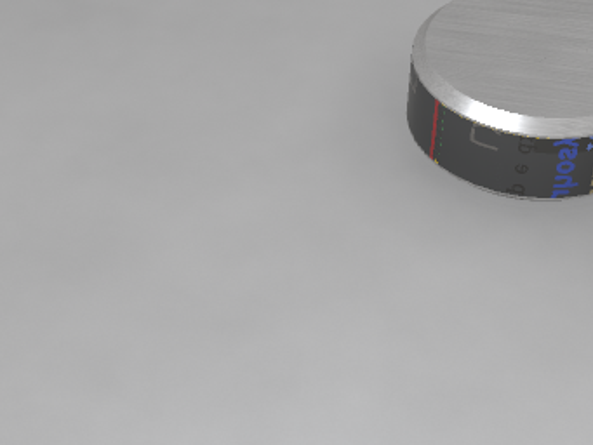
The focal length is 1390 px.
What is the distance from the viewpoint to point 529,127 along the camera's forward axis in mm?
448

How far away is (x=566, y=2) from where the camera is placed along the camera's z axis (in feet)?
1.62

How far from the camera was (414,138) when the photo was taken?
1.593 ft

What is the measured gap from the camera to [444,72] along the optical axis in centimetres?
46.5

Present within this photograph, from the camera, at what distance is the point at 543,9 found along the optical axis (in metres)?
0.49

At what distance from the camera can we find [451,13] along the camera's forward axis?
0.49m

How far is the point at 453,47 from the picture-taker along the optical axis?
1.557 ft

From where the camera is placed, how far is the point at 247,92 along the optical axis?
51.2cm

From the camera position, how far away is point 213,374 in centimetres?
41.2
